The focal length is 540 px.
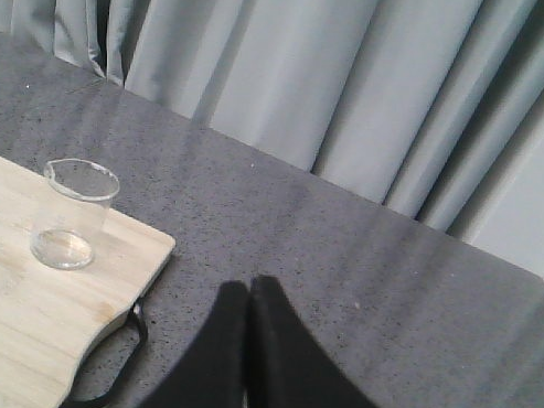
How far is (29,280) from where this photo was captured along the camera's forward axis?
341 mm

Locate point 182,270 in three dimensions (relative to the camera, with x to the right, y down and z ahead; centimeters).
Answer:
(-7.4, 5.5, 44.7)

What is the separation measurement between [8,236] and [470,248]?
60.0cm

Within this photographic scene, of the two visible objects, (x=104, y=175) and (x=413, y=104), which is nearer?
(x=104, y=175)

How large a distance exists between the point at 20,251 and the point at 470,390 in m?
0.37

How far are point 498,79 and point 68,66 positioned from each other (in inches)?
22.52

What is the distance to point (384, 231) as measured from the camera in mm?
689

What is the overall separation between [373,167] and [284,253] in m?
0.26

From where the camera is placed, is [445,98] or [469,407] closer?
[469,407]

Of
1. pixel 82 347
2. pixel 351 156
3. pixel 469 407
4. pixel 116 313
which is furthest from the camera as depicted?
pixel 351 156

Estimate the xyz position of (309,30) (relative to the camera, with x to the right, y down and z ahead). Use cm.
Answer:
(4.8, -22.1, 67.9)

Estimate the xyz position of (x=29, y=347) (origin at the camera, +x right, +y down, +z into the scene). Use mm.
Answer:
(-133, 79, 300)

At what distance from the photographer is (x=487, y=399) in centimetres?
47.2

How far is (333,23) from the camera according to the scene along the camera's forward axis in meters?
0.67

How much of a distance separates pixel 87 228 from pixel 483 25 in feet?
1.77

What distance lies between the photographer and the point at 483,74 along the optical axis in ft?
2.23

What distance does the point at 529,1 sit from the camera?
2.101 ft

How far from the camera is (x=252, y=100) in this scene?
0.75m

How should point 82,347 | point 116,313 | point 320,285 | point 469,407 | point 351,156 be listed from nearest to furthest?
1. point 82,347
2. point 116,313
3. point 469,407
4. point 320,285
5. point 351,156

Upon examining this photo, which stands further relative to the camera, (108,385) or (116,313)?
(116,313)

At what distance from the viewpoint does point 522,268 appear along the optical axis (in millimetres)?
772

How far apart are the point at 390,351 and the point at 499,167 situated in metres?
0.38

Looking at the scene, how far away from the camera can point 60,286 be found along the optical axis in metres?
0.35
